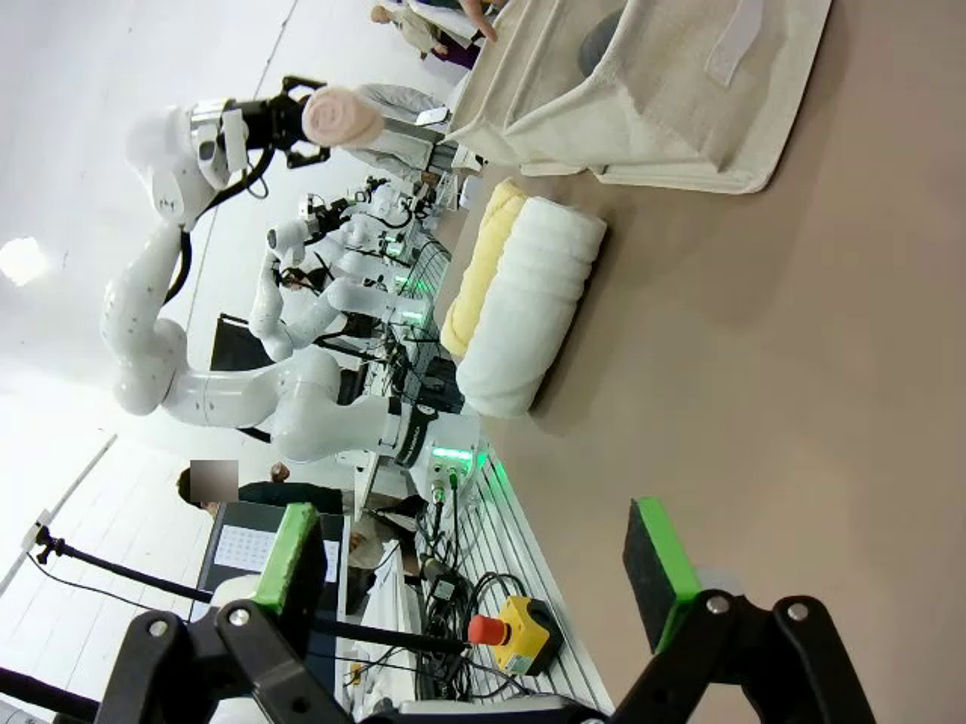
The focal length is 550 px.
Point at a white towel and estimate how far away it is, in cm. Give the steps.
Location: (551, 248)
Opposite edges: (488, 414), (567, 209)
Span in pixels = sqrt((567 - 488)^2 + (414 - 209)^2) = 220 px
Actual span ≈ 20.5 cm
Depth = focal length * actual span / span in pixels = 550 * 20.5 / 220 = 51.2 cm
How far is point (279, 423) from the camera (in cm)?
95.3
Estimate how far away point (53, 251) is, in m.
3.801
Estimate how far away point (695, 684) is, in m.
0.083
